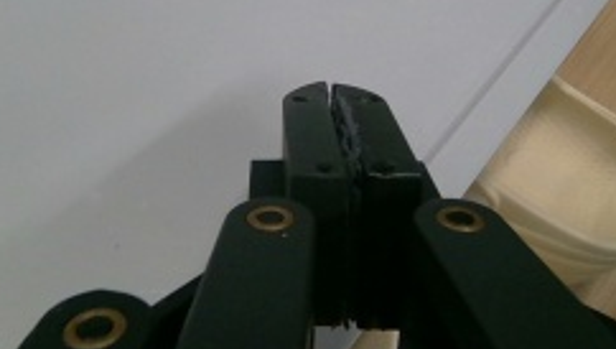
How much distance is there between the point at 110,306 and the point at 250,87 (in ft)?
0.351

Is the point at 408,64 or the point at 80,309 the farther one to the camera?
the point at 408,64

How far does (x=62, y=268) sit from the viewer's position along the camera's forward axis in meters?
0.126

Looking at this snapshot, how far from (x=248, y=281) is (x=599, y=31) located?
1.259 feet

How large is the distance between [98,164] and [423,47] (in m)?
0.105

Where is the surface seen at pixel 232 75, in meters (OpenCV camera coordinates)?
(-0.022, -0.030, 0.162)

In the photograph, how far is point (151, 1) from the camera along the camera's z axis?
165mm

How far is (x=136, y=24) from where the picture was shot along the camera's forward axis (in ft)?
0.531

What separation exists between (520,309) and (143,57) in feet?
0.427

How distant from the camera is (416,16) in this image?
0.178 m

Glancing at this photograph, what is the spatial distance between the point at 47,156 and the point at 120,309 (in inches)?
3.62

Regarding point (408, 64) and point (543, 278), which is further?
point (408, 64)

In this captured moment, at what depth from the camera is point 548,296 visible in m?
0.063

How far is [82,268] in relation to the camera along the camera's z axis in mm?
127

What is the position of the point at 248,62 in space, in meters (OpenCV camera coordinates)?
(-0.018, -0.034, 0.164)

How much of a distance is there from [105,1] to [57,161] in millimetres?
55

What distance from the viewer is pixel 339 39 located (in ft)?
0.562

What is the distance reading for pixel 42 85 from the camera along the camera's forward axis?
0.490 ft

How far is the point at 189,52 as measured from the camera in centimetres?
16.2

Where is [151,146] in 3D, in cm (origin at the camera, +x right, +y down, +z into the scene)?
(-4.3, -0.8, 14.8)

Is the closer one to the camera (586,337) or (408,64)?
(586,337)
